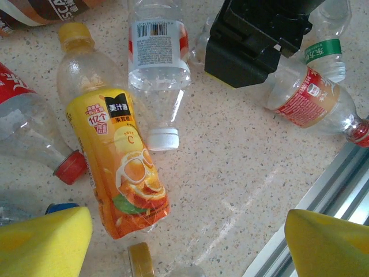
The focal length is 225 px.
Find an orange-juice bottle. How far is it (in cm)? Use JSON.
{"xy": [118, 167], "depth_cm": 18.6}
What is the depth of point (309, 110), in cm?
24.1
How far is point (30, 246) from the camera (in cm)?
6.1
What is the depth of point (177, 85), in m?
0.216
